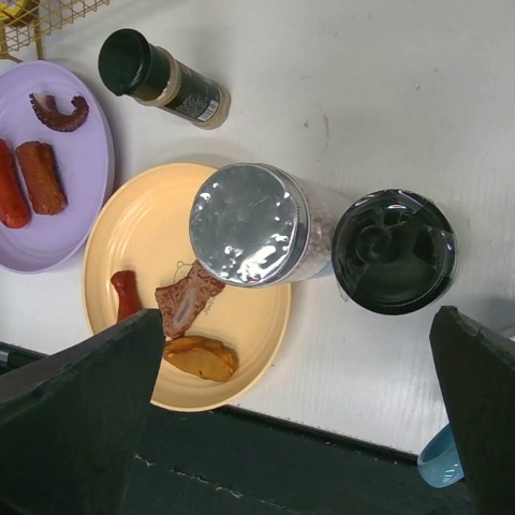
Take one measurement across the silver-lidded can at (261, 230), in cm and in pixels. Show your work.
Actual size ≈ 5.5 cm
Edge pixels: (243, 285), (282, 170)
Size in pixels = sqrt((282 - 243)^2 + (285 - 170)^2) = 121 px
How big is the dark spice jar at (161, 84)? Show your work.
Actual size ≈ 10.6 cm
Edge pixels: (102, 47), (221, 123)
Size in pixels = sqrt((221 - 102)^2 + (123 - 47)^2) = 141 px
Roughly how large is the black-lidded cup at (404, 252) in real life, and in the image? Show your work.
Actual size ≈ 6.0 cm
Edge pixels: (333, 252), (457, 252)
Size in pixels = 457 - 333 = 124 px
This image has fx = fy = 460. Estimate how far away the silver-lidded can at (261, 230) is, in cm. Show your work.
Distance = focal length * actual size / size in pixels = 460 * 5.5 / 121 = 20.9 cm
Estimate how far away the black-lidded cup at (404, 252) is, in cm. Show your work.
Distance = focal length * actual size / size in pixels = 460 * 6.0 / 124 = 22.3 cm
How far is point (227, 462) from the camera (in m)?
0.39
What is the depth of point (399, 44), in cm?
33.1
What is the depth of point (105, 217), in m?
0.40
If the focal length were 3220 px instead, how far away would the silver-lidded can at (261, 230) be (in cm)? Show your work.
Distance = focal length * actual size / size in pixels = 3220 * 5.5 / 121 = 146.4 cm
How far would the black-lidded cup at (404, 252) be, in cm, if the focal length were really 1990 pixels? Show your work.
Distance = focal length * actual size / size in pixels = 1990 * 6.0 / 124 = 96.3 cm
